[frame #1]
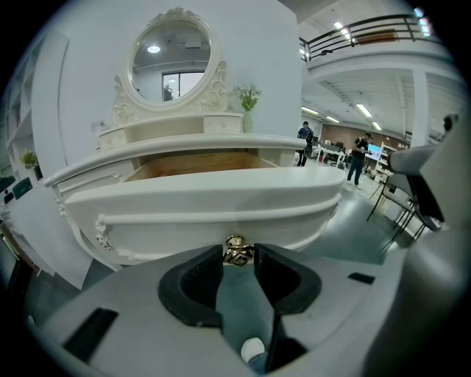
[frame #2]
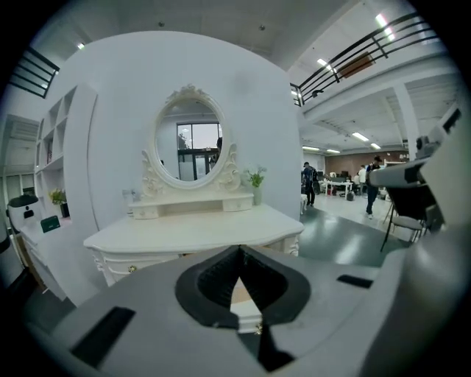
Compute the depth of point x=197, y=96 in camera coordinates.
Maybe 59.6 cm.
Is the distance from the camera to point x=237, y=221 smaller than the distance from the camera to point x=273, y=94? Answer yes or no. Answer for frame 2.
yes
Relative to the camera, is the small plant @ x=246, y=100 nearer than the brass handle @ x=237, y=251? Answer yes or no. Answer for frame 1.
no
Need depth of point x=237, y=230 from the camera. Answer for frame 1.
I'd say 9.8 cm.
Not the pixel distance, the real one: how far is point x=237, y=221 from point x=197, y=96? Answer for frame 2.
Best guess: 82.9 cm.
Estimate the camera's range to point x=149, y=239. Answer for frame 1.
Close to 8.8 cm.
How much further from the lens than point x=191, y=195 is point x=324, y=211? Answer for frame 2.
Estimated 171.9 cm.
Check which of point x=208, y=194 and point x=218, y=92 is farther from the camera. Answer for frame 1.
I'd go with point x=218, y=92.
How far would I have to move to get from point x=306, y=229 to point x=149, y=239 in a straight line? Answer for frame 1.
About 16.8 cm.
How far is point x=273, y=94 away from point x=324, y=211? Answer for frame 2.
The distance is about 288.9 cm.
